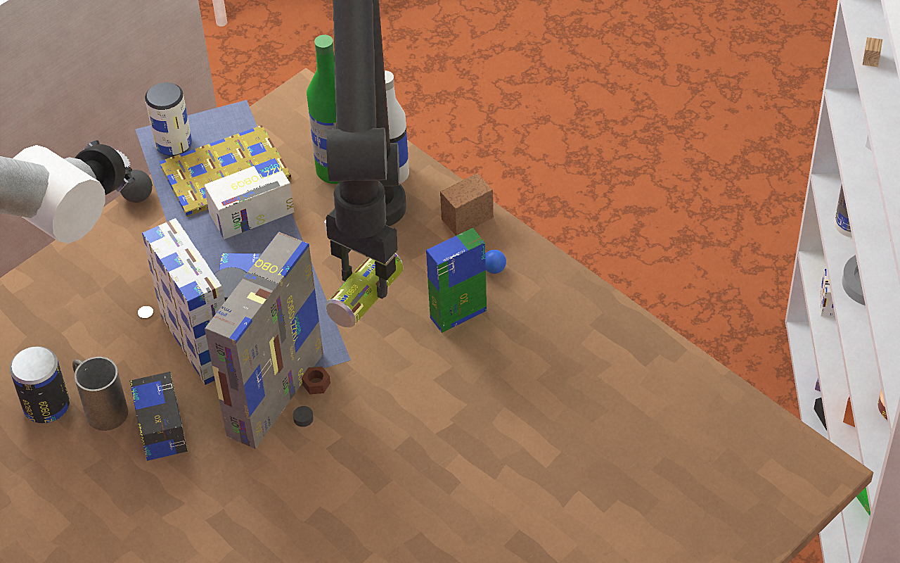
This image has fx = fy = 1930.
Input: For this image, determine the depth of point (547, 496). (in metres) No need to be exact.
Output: 2.9 meters
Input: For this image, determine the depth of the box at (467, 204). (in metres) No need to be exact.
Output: 3.2 meters
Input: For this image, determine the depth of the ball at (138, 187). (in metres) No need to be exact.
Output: 3.3 meters
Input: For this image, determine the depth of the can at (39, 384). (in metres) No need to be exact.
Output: 3.0 meters
